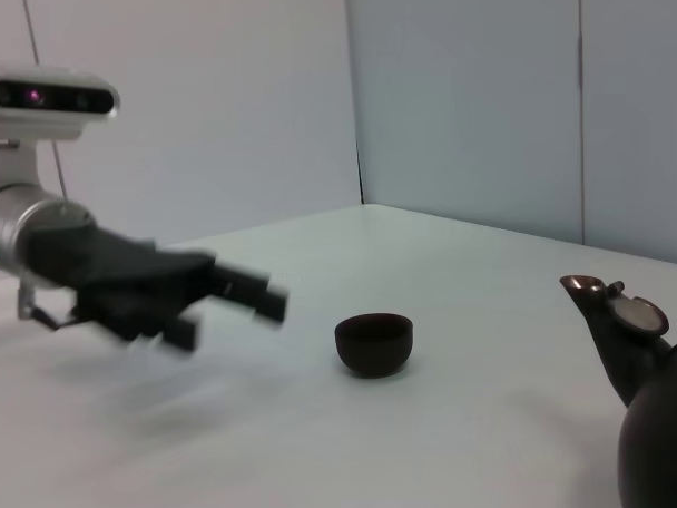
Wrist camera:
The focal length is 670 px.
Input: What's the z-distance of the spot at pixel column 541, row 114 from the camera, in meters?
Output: 0.688 meters or so.
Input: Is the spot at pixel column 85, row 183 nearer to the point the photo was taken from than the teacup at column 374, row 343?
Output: no
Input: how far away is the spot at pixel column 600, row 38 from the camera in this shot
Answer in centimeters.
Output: The camera is 60.9 centimeters from the spot at pixel column 600, row 38.
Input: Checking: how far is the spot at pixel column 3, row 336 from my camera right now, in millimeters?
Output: Approximately 579 millimeters.
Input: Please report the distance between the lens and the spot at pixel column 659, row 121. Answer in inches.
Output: Its depth is about 22.8 inches.
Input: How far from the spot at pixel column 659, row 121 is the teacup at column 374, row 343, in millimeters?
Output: 344 millimeters
